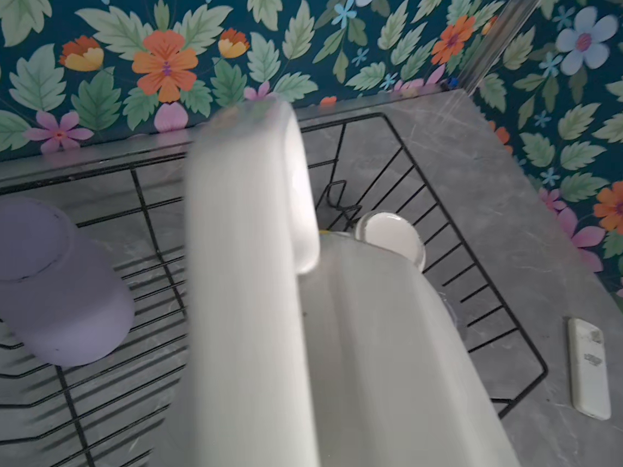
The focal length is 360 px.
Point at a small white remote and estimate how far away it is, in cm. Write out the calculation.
Location: (588, 373)
Opposite edges: (582, 320), (593, 417)
Size in the image = sqrt((593 - 582)^2 + (417 - 320)^2) = 98 px
Real size: about 13.3 cm
Distance = focal length * real size / size in the image = 360 * 13.3 / 98 = 48.9 cm
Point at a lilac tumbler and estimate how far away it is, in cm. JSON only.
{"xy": [40, 274], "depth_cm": 22.0}
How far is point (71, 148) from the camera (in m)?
0.433
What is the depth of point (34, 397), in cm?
31.8
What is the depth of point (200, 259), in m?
0.061
